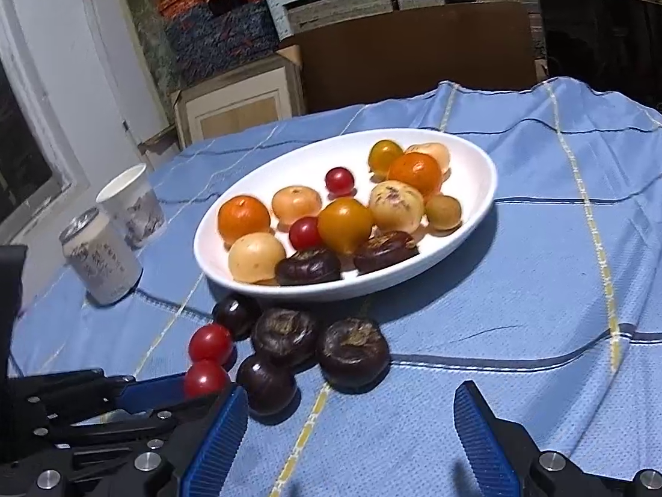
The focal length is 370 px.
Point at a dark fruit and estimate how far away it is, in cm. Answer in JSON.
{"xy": [355, 351], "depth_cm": 19.0}
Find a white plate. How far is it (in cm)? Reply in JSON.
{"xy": [471, 182], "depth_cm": 28.4}
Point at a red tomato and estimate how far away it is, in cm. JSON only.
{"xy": [211, 343], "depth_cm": 21.3}
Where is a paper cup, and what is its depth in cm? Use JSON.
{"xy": [127, 198], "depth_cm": 35.6}
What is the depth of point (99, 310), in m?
0.328
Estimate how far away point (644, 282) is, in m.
0.166
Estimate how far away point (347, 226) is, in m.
0.239
